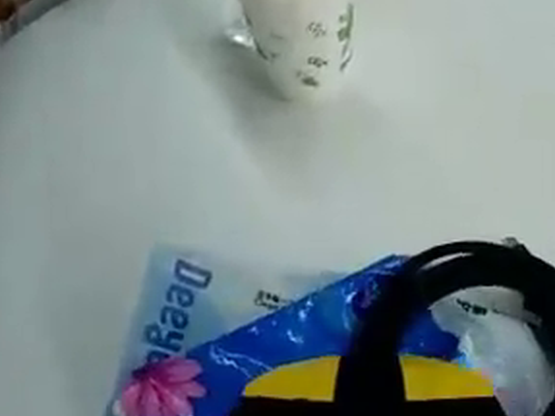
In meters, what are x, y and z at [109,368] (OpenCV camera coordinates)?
(-0.084, 0.077, 0.176)

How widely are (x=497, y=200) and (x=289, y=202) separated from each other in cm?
10.2

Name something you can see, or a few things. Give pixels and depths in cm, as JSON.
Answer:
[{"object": "packet", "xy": [184, 351], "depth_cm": 15.6}]

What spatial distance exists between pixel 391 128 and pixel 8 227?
25.6 centimetres

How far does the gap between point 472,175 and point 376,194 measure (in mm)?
50

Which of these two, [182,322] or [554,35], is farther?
[554,35]

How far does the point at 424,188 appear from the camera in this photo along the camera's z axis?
188 mm

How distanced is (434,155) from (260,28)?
110 millimetres

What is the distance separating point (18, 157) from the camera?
26.9 centimetres

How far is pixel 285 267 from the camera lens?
0.604ft

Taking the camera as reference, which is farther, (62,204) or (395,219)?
(62,204)

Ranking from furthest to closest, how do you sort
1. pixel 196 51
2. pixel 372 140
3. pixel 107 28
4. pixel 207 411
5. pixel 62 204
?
pixel 107 28
pixel 196 51
pixel 62 204
pixel 372 140
pixel 207 411

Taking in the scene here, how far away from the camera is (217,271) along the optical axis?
0.561ft

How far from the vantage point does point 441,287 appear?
0.130m

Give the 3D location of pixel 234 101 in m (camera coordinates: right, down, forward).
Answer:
(-0.027, -0.064, 0.244)

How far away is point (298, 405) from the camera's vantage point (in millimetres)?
87

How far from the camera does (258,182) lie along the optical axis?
0.691 ft

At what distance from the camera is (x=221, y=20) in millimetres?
297
